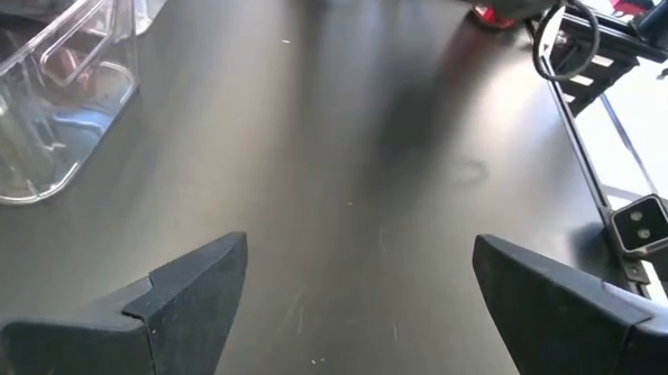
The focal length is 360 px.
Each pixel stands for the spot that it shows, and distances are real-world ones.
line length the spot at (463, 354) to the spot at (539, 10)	12.5 in.
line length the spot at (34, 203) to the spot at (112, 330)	9.9 in.
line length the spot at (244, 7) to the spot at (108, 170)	10.4 in.
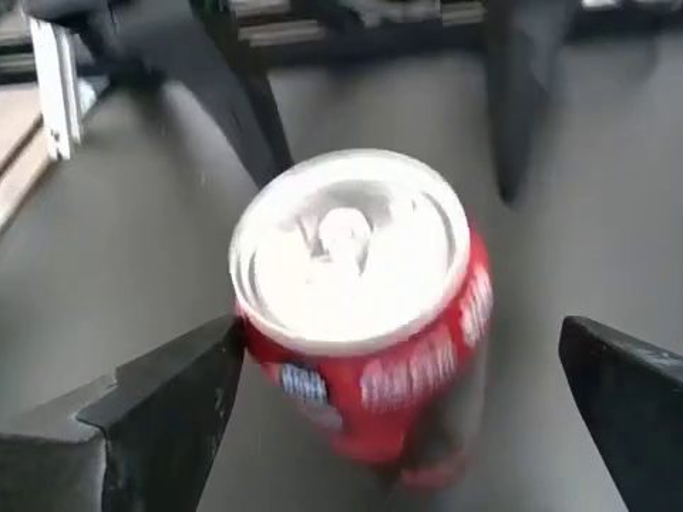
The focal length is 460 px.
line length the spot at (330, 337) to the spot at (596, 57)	12.8 in.
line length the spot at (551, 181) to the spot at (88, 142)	14.2 in.
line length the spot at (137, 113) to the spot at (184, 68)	12.0 in.
